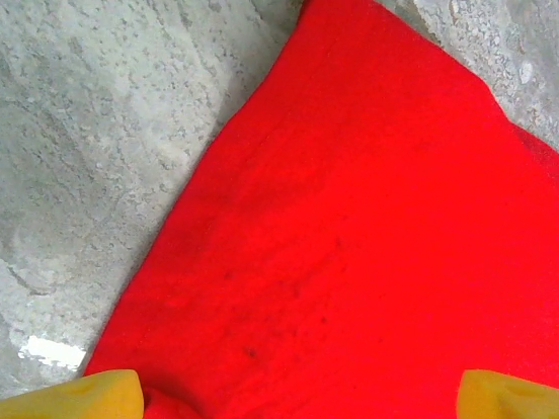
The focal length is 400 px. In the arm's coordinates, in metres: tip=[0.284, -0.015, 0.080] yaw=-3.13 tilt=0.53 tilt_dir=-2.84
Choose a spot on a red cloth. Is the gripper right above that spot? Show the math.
Red cloth: pixel (370, 253)
Going straight down, the gripper lands at: (211, 292)
Offset right in the image ~ 0.074 m
Offset up in the image ~ 0.002 m
Image right, in the arm's axes = (cos(yaw), sin(yaw)) = (cos(-3.13), sin(-3.13)) = (-1.000, -0.012)
Image up, in the arm's axes = (-sin(yaw), cos(yaw)) = (0.012, -1.000)
Move = offset right * image right + offset up * image up = 0.074 * (-1.000, -0.012) + 0.002 * (0.012, -1.000) = (-0.074, -0.003) m
Target = tip + move = (0.284, -0.015) + (-0.074, -0.003) = (0.210, -0.018) m
Length of the move = sqrt((-0.074)**2 + (-0.003)**2) = 0.074 m
Lined up (within 0.02 m)? 0.074 >= 0.02, so no
